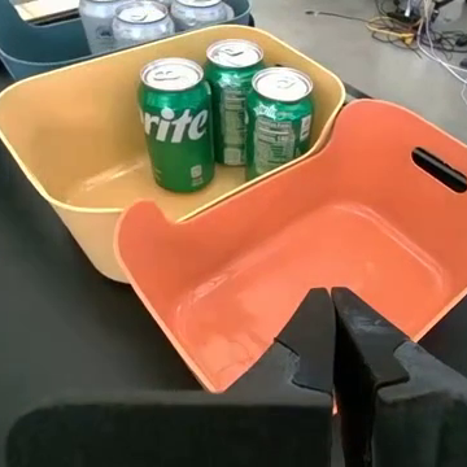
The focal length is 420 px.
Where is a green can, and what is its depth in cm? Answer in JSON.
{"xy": [173, 92], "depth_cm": 35.5}
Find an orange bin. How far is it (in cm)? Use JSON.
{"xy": [354, 221], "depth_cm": 43.5}
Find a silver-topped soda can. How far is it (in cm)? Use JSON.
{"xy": [142, 25], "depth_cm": 43.3}
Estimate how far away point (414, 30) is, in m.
2.523
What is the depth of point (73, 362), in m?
0.323
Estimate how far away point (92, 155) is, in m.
0.418
